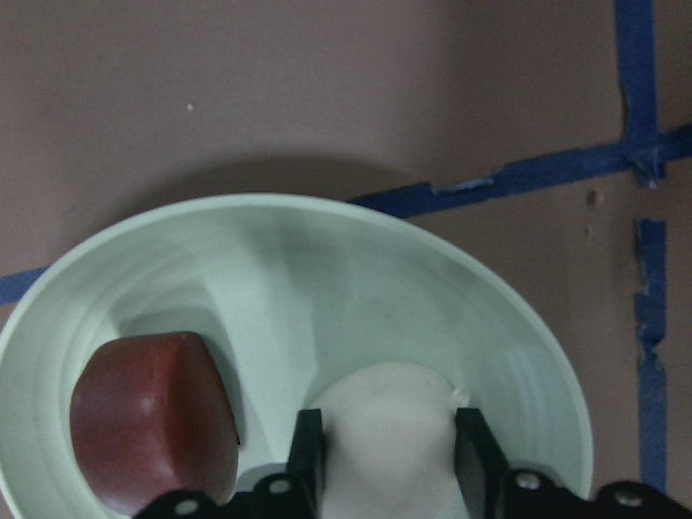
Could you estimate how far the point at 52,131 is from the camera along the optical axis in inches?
6.11

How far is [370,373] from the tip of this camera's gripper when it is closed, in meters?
0.02

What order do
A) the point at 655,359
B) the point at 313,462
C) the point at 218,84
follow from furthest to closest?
1. the point at 655,359
2. the point at 218,84
3. the point at 313,462

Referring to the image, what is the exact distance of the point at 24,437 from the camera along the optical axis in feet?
0.56

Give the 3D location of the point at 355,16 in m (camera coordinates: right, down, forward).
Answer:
(0.002, -0.068, 0.138)

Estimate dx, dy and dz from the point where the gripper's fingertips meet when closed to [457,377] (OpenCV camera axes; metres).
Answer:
(0.024, -0.018, 0.009)

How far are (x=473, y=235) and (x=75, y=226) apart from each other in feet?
0.43

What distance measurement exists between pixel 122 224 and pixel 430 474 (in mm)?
112

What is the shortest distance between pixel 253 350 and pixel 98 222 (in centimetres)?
6.7

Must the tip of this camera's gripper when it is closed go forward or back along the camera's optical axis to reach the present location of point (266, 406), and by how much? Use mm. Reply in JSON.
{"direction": "forward", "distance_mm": 20}

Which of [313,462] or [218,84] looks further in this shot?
[218,84]

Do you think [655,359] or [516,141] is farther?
[655,359]

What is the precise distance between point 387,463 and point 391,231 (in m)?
0.07

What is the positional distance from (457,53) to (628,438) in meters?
0.15

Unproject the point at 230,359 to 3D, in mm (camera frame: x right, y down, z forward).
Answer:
(-41, 34, 175)

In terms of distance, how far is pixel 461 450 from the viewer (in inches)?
5.72

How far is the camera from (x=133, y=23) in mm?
143

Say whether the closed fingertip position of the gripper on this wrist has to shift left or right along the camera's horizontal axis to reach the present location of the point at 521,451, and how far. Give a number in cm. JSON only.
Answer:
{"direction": "right", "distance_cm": 4.6}

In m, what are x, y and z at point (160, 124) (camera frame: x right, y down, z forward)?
(-0.057, -0.042, 0.152)

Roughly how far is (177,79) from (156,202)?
0.04 m

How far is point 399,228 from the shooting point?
0.14 m

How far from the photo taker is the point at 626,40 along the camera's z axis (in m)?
0.14

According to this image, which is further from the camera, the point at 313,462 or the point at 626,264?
the point at 626,264

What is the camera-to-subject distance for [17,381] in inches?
6.35

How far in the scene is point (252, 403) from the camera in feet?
0.59

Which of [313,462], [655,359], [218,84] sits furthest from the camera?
[655,359]

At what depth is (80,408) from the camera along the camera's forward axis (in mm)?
145
